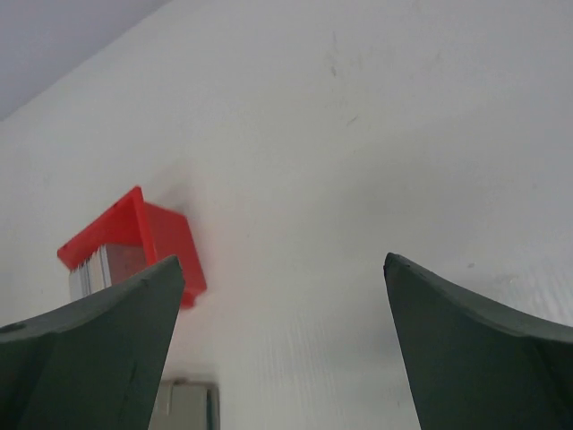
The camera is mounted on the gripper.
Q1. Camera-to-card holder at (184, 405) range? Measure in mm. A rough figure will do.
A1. 344 millimeters

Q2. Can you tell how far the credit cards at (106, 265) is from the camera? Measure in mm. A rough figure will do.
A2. 399 millimeters

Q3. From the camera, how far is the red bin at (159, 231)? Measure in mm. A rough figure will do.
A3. 370 millimeters

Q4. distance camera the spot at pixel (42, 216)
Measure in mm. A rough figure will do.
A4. 599 millimeters

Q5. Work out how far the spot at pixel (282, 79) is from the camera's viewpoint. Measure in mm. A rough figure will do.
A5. 437 millimeters

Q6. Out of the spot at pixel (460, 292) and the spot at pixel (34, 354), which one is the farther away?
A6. The spot at pixel (460, 292)

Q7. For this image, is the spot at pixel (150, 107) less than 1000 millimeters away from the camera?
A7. Yes

